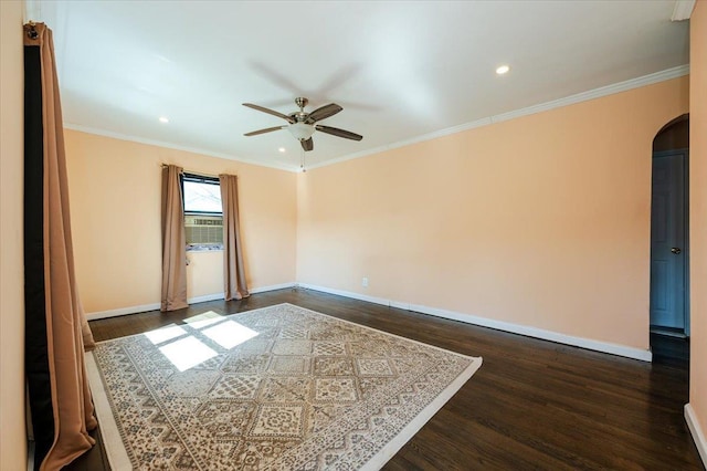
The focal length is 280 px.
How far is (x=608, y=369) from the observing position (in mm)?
2473

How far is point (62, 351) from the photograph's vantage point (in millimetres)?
1501

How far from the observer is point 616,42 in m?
2.15

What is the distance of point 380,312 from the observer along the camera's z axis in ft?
14.0

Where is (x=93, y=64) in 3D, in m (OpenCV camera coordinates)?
(-2.24, -1.47, 2.40)

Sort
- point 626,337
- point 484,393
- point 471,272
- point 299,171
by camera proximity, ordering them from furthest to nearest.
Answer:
point 299,171 > point 471,272 > point 626,337 > point 484,393

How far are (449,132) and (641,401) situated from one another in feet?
11.0

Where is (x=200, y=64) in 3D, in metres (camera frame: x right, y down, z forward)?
(-1.32, -1.47, 2.41)

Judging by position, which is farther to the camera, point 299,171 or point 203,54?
point 299,171

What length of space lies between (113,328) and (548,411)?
4.63 meters

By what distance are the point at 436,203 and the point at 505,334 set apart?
74.5 inches

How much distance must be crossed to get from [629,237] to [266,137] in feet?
14.8

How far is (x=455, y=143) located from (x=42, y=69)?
3900 mm

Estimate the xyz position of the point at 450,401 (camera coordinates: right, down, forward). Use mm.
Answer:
(704, 1212, 2033)

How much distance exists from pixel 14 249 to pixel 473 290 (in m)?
4.01

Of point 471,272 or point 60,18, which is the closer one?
point 60,18

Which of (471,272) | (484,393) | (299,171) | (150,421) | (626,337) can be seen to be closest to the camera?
(150,421)

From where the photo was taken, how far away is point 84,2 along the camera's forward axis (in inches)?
69.8

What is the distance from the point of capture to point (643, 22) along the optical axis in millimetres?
1948

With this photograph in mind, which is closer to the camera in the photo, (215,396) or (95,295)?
(215,396)

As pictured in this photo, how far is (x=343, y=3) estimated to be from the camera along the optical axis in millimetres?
1787

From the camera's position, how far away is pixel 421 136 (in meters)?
4.18

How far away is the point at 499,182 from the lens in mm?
3494
